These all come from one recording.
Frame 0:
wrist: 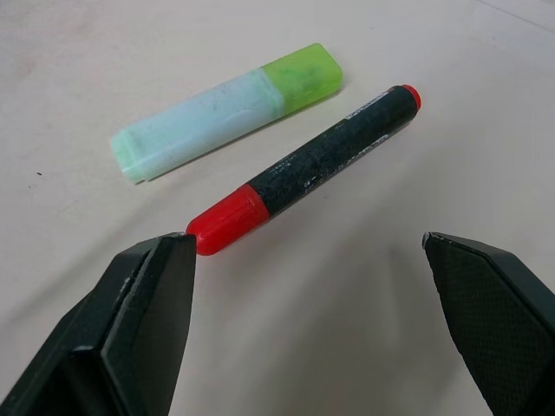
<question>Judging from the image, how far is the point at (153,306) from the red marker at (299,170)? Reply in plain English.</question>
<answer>Around 8.3cm, point to point.</answer>
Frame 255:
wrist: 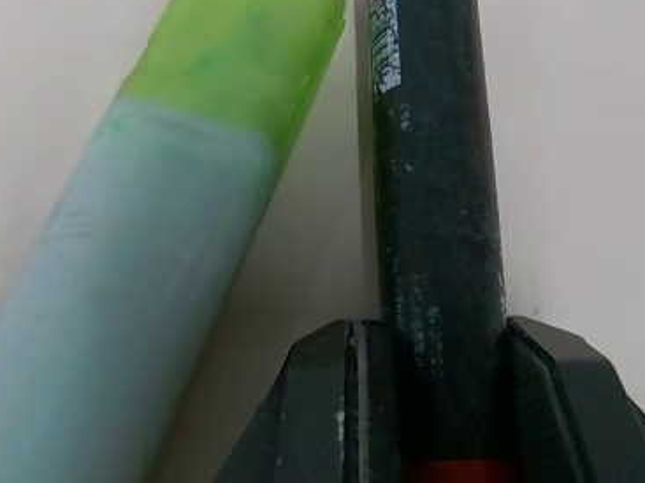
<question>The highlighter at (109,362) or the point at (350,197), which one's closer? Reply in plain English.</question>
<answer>The highlighter at (109,362) is closer to the camera.</answer>
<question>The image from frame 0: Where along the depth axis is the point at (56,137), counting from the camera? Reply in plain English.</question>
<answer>The depth is 14.9cm.</answer>
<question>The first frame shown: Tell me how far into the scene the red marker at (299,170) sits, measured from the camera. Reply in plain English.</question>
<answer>About 13.3cm from the camera.</answer>
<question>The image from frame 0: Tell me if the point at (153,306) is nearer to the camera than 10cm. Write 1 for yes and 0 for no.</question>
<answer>1</answer>
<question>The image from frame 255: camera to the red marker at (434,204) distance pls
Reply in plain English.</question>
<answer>Around 9.2cm.</answer>
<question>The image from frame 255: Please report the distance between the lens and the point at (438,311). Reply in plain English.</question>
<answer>Roughly 8.6cm from the viewpoint.</answer>
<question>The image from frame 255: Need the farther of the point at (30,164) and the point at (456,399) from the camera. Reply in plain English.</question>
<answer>That's the point at (30,164).</answer>
